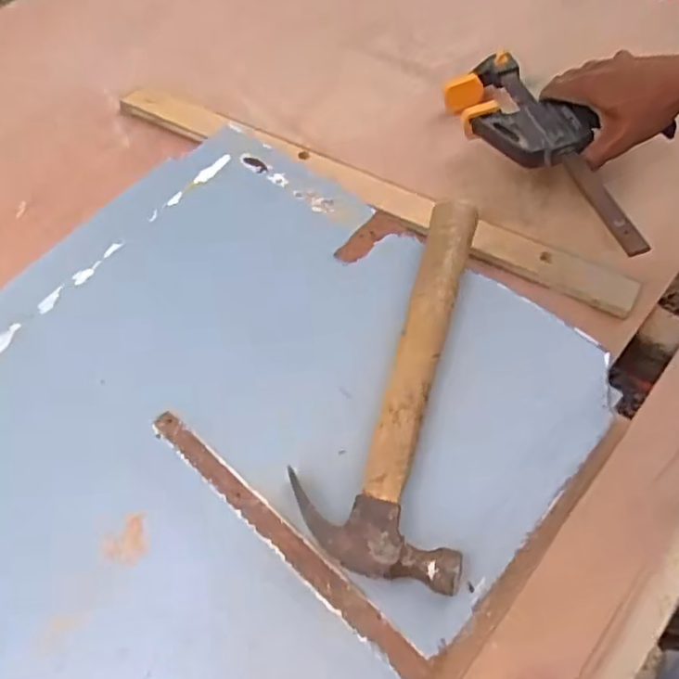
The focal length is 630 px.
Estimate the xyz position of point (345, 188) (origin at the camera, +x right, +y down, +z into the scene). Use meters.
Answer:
(0.006, -0.152, 0.641)

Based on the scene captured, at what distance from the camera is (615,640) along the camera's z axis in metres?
0.44

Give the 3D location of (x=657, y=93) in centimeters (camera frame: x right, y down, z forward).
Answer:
(26.6, -20.7, 53.1)

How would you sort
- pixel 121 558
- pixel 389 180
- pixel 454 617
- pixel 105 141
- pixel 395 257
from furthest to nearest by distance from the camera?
pixel 105 141, pixel 389 180, pixel 395 257, pixel 121 558, pixel 454 617

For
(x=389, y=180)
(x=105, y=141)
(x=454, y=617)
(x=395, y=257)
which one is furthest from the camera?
(x=105, y=141)

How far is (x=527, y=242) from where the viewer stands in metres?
0.62

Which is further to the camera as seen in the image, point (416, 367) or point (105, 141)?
point (105, 141)

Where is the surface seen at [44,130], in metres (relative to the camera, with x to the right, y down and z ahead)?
(-0.350, -0.248, 0.751)

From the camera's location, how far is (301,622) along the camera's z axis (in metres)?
0.41

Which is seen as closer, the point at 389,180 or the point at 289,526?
the point at 289,526

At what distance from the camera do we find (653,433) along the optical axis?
0.50 meters

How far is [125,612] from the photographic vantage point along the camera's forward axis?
1.422 ft

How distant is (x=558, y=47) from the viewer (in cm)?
81.1

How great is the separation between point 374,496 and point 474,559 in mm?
78

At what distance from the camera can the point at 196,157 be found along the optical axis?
64.8cm

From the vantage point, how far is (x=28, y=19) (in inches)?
36.95

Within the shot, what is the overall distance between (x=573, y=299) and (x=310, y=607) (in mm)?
361

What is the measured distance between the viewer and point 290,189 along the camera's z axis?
2.009 feet

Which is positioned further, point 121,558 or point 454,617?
point 121,558

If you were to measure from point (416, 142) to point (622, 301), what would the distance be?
0.28m

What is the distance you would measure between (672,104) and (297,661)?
53.1 centimetres

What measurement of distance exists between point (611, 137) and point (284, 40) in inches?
19.20

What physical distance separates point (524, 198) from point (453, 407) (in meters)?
0.27
